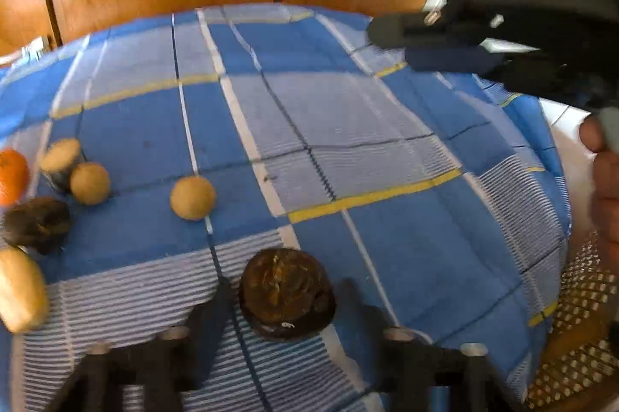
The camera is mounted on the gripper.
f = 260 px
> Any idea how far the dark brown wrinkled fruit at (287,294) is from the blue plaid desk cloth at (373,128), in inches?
They're about 6.6 in apart.
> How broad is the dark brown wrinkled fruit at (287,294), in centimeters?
The dark brown wrinkled fruit at (287,294): about 4.1 cm.
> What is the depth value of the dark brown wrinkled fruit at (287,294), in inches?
About 4.1 in from the camera.
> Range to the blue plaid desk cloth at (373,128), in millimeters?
The blue plaid desk cloth at (373,128) sits about 211 mm away.
